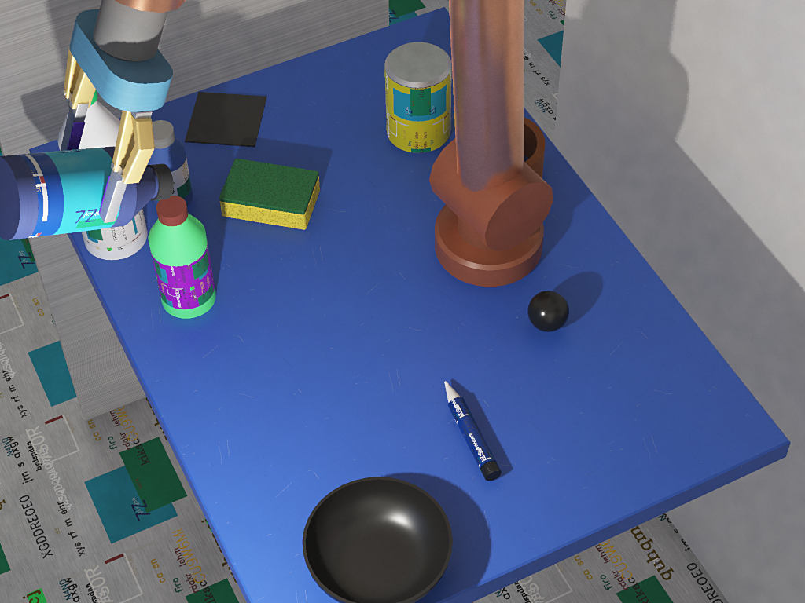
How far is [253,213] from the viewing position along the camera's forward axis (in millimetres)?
1690

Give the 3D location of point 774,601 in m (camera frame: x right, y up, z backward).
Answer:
(0.514, -0.414, -2.127)

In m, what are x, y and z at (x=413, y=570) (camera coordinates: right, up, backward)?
(0.010, -0.249, -1.423)

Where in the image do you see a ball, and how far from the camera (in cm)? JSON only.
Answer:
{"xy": [548, 311], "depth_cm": 156.9}

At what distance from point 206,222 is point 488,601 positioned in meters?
0.858

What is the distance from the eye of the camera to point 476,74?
1426 millimetres

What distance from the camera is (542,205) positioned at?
1.589 metres

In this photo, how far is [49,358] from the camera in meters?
2.574

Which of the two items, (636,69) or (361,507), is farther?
(636,69)

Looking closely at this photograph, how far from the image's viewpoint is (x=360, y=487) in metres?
1.445

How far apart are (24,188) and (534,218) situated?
59.4 centimetres

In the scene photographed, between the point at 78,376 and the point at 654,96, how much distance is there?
3.366 ft

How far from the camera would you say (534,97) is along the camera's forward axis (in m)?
2.953

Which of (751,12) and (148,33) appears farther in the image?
(751,12)

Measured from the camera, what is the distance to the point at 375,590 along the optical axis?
4.626 feet

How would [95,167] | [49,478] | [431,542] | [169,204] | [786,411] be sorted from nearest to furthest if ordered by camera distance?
[95,167] → [431,542] → [169,204] → [786,411] → [49,478]

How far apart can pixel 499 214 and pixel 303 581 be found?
0.415m

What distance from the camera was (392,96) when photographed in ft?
5.608

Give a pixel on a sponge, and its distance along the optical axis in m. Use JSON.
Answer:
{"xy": [270, 193], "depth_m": 1.686}
